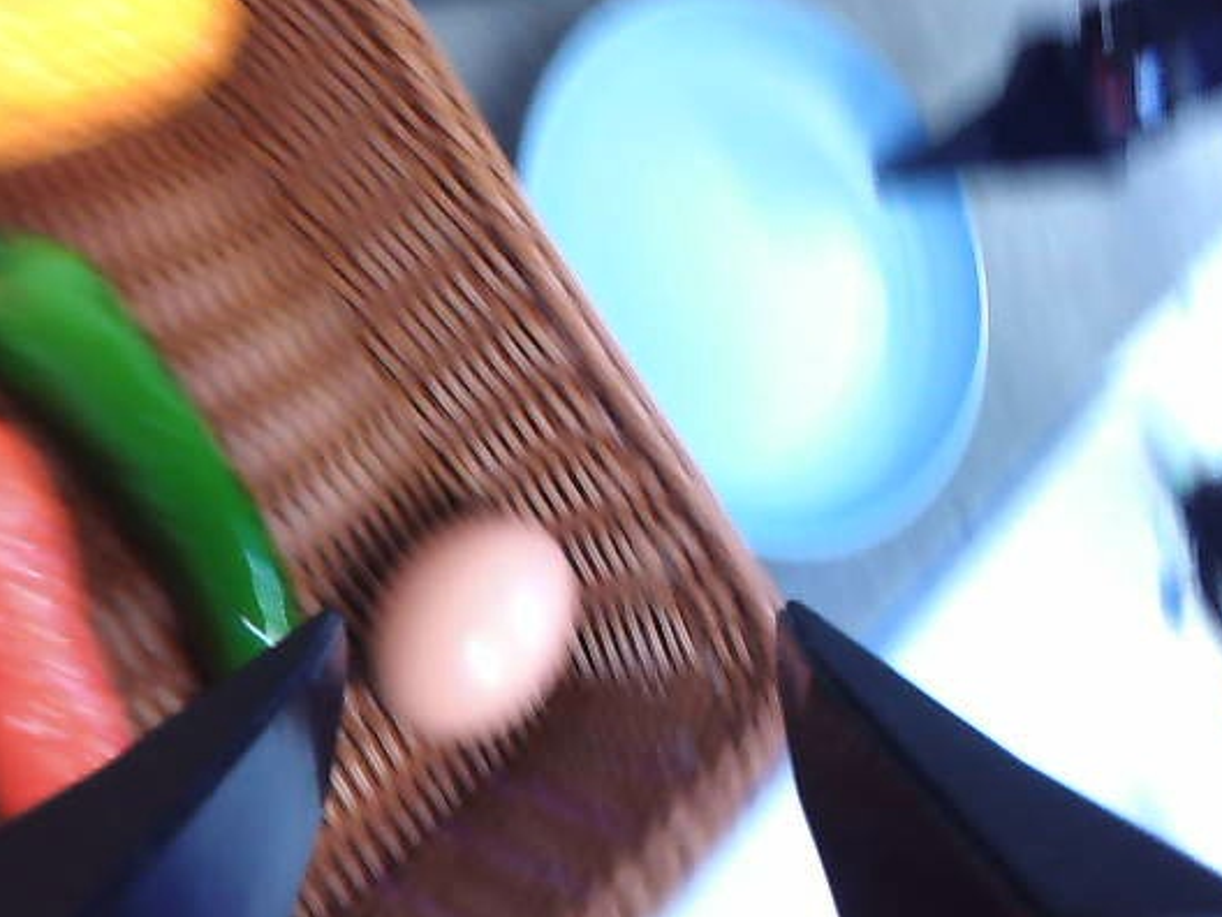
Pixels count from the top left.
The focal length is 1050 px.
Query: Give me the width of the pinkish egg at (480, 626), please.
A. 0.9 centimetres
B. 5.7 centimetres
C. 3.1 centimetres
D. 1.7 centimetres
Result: B
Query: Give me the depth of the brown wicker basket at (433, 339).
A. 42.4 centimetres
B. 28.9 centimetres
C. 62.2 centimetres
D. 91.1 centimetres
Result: B
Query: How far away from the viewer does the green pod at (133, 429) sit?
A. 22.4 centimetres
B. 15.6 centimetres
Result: A
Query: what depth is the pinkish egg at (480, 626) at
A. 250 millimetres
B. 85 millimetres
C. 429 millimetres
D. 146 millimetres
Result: A
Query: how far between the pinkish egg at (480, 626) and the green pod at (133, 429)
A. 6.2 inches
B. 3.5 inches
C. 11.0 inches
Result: B
